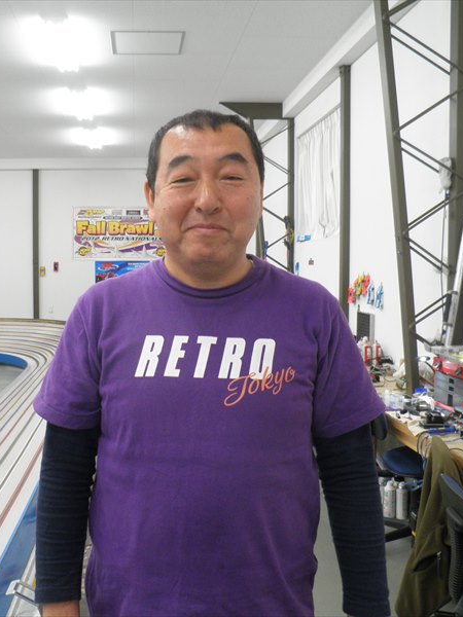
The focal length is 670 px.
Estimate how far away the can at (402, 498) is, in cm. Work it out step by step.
Edge pixels: (402, 481), (401, 520)
Real span ≈ 21.8 cm
Apparent span = √((402 − 401)² + (520 − 481)²) = 39 px
Distance from the camera = focal length × real span ÷ apparent span = 670 × 21.8 ÷ 39 = 374.5 cm
